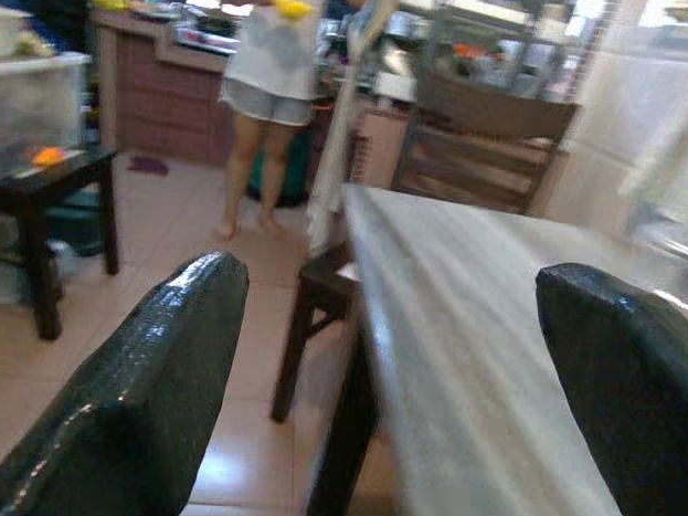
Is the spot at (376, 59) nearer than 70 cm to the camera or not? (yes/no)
no
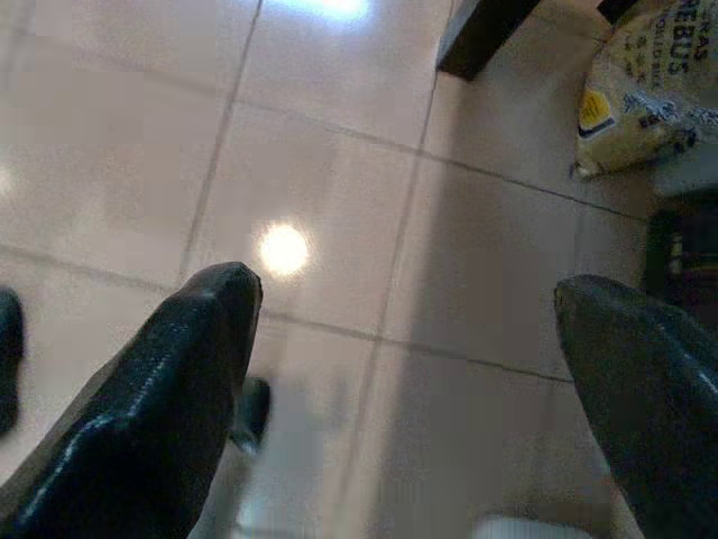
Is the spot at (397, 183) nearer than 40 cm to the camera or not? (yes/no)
no
